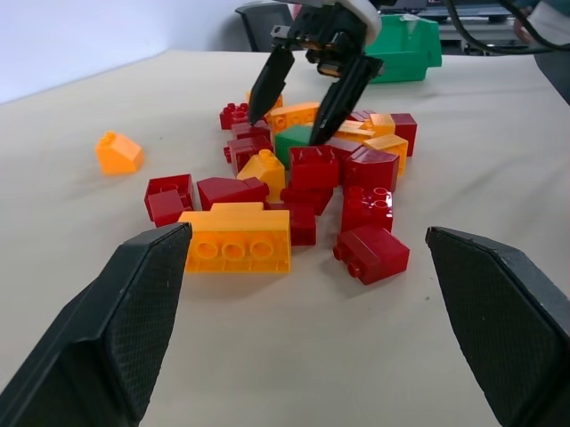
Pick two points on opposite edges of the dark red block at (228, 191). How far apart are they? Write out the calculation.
Physical size ≈ 3.9 cm
Opposite edges: (199, 194), (268, 188)
Size in pixels = √((268 - 199)² + (194 - 188)²) = 69 px
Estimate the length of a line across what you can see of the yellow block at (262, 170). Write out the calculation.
Physical size ≈ 3.0 cm
Opposite edges: (249, 160), (283, 187)
Size in pixels = √((283 - 249)² + (187 - 160)²) = 43 px
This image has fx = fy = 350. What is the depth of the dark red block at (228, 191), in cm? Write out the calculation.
Depth = focal length · physical size / size in pixels = 350 · 3.9 / 69 = 19.8 cm
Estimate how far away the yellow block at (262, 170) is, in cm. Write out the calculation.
Depth = focal length · physical size / size in pixels = 350 · 3.0 / 43 = 24.4 cm
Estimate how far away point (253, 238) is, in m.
0.165
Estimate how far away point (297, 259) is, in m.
0.189
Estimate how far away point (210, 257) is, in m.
0.173
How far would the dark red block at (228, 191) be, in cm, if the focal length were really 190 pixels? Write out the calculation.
Depth = focal length · physical size / size in pixels = 190 · 3.9 / 69 = 10.7 cm
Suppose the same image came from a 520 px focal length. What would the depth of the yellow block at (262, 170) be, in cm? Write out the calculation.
Depth = focal length · physical size / size in pixels = 520 · 3.0 / 43 = 36.3 cm
